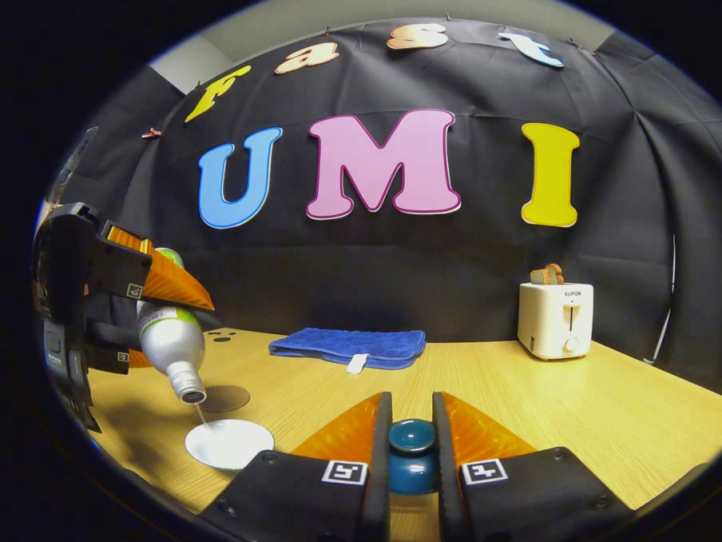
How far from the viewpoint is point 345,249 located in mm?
650

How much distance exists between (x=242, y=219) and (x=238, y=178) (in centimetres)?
14.3

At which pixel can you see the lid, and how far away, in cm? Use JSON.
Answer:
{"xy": [412, 444], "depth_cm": 8.5}

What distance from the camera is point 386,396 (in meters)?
0.130

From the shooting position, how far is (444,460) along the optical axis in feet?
0.210

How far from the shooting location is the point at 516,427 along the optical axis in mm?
203

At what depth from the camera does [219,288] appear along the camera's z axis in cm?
78.2

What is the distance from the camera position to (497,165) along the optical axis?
19.91 inches

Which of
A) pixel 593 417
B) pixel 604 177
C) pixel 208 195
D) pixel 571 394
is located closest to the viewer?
pixel 593 417

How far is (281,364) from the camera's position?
0.514m

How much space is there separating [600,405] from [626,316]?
0.448 meters

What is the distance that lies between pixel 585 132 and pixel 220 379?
3.527ft

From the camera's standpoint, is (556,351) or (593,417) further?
(556,351)

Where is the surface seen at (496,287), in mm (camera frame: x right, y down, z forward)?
(334, 44, 574)

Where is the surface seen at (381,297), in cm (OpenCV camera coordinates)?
(5.1, 7.8, 65.4)

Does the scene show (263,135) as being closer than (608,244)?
No

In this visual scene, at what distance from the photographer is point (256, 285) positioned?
0.739m

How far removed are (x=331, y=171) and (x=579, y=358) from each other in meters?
0.751
